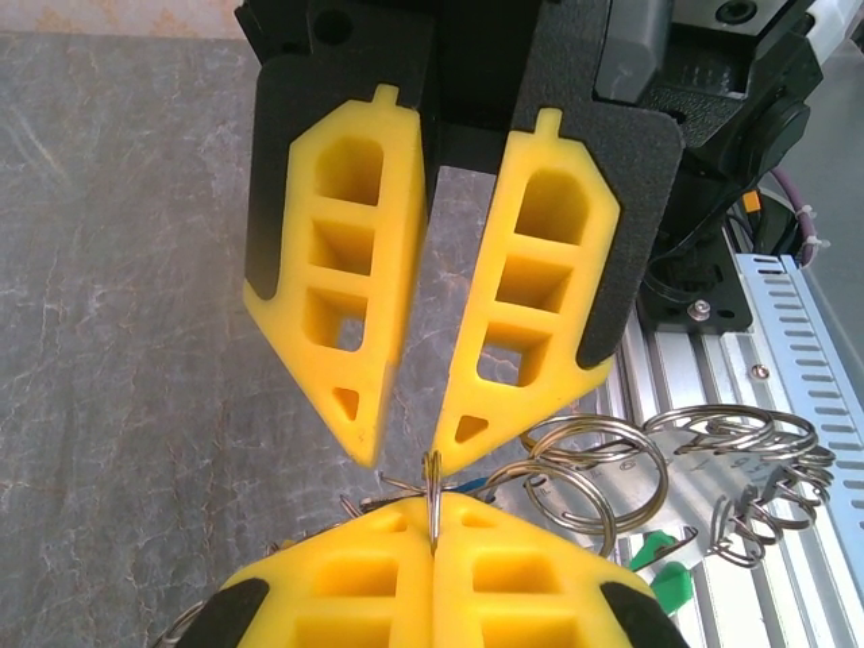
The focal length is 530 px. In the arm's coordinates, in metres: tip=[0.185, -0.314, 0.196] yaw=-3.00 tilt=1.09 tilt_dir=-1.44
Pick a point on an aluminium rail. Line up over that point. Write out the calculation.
Aluminium rail: at (797, 338)
Going straight down, the gripper lands at: (427, 642)
Offset right in the picture ≈ 0.236 m
Offset up in the picture ≈ 0.167 m
Picture right, in the arm's axes = (cos(yaw), sin(yaw)) = (cos(-3.00), sin(-3.00)) = (-0.990, -0.141)
Picture up, in the arm's axes = (-sin(yaw), cos(yaw)) = (0.141, -0.990)
Move = offset right × picture right + offset up × picture up = 0.236 × (-0.990, -0.141) + 0.167 × (0.141, -0.990) = (-0.210, -0.199) m
New position = tip + move = (0.185, -0.314) + (-0.210, -0.199) = (-0.025, -0.513) m
Distance to move = √((-0.210)² + (-0.199)²) = 0.289 m
Lined up before moving (within 0.02 m)? 0.289 ≥ 0.02, so no
